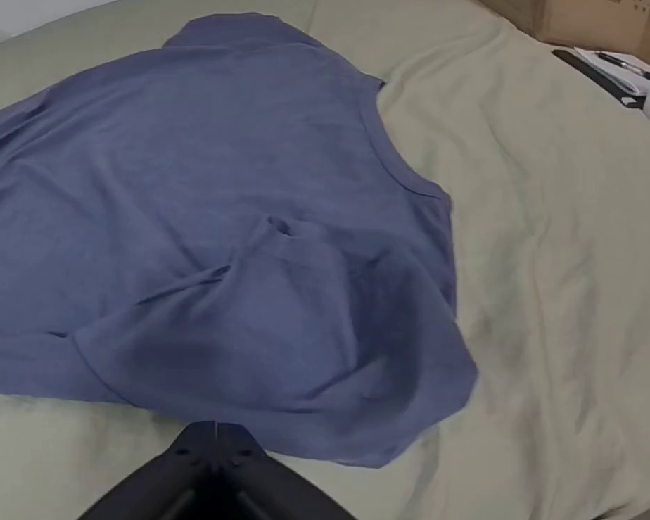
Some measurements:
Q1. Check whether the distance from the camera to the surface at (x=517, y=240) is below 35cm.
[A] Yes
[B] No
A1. [A] Yes

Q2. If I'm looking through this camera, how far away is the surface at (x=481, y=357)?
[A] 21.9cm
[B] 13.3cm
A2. [A] 21.9cm

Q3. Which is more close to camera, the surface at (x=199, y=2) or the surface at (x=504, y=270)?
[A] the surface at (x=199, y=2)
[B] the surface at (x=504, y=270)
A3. [B] the surface at (x=504, y=270)

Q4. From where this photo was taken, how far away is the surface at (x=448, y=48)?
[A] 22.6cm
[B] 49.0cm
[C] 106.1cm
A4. [B] 49.0cm

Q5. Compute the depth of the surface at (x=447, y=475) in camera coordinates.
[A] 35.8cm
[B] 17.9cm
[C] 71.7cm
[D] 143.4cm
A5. [B] 17.9cm

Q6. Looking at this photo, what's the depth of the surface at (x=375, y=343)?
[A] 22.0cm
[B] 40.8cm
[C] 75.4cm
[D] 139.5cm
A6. [A] 22.0cm

